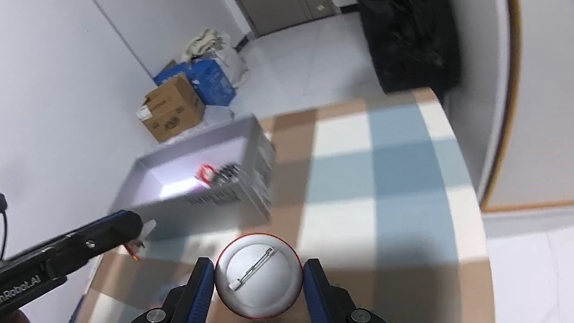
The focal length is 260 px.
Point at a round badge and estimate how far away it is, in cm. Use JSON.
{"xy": [258, 273], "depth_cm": 11.7}
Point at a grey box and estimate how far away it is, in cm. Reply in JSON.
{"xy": [201, 214], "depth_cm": 24.1}
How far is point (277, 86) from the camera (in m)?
1.362
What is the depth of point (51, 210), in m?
0.791
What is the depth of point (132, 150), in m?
1.166
